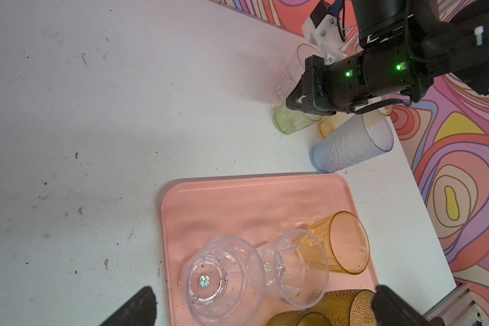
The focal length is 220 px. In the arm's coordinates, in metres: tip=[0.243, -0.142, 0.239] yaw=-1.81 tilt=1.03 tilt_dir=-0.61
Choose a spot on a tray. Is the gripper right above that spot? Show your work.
Tray: at (252, 209)
Spot straight below the gripper: (167, 293)
Offset right in the picture ≈ 0.110 m
Offset up in the picture ≈ 0.113 m
Picture right, in the arm's axes = (cos(yaw), sin(yaw)) = (cos(-1.81), sin(-1.81)) = (-0.237, -0.972)
Picture up, in the arm's axes = (-sin(yaw), cos(yaw)) = (0.972, -0.237)
Move = offset right * picture right + offset up * picture up = 0.110 * (-0.237, -0.972) + 0.113 * (0.972, -0.237) = (0.084, -0.134) m
New position = tip + move = (0.243, -0.142) + (0.084, -0.134) = (0.327, -0.276) m
Length of the move = sqrt(0.084^2 + (-0.134)^2) = 0.158 m
Lined up (within 0.02 m)? 0.158 >= 0.02, so no
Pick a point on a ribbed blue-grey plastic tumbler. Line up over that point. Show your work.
Ribbed blue-grey plastic tumbler: at (363, 138)
Spot straight below the gripper: (167, 293)
Offset right in the picture ≈ 0.243 m
Offset up in the picture ≈ 0.212 m
Picture right, in the arm's axes = (cos(yaw), sin(yaw)) = (cos(-1.81), sin(-1.81)) = (-0.237, -0.972)
Picture up, in the arm's axes = (-sin(yaw), cos(yaw)) = (0.972, -0.237)
Move = offset right * picture right + offset up * picture up = 0.243 * (-0.237, -0.972) + 0.212 * (0.972, -0.237) = (0.148, -0.286) m
New position = tip + move = (0.243, -0.142) + (0.148, -0.286) = (0.391, -0.428) m
Length of the move = sqrt(0.148^2 + (-0.286)^2) = 0.322 m
Already lined up (within 0.02 m)? 0.322 >= 0.02, so no
